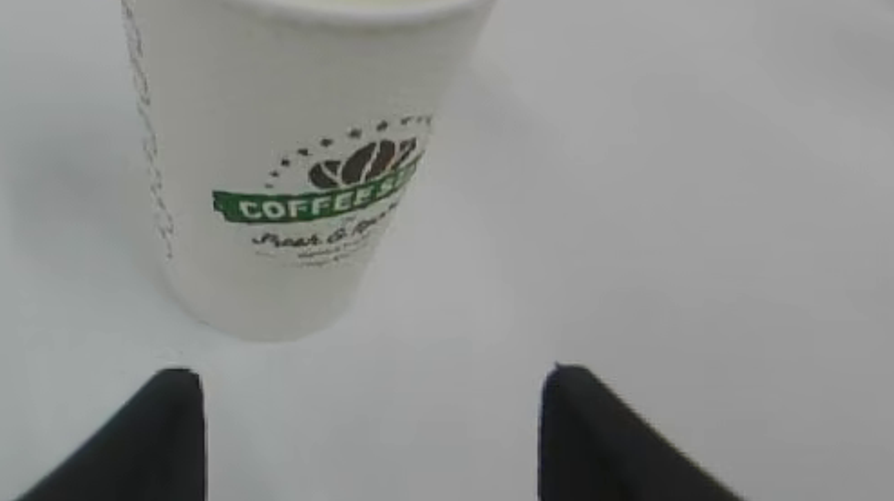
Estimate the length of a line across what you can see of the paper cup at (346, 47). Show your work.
Actual size ≈ 7.4 cm
Edge pixels: (133, 85), (484, 23)
Size in the image = √((484 − 133)² + (85 − 23)²) = 356 px
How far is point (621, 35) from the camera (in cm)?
38.6
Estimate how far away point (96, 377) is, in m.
0.23
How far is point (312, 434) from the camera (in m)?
0.23
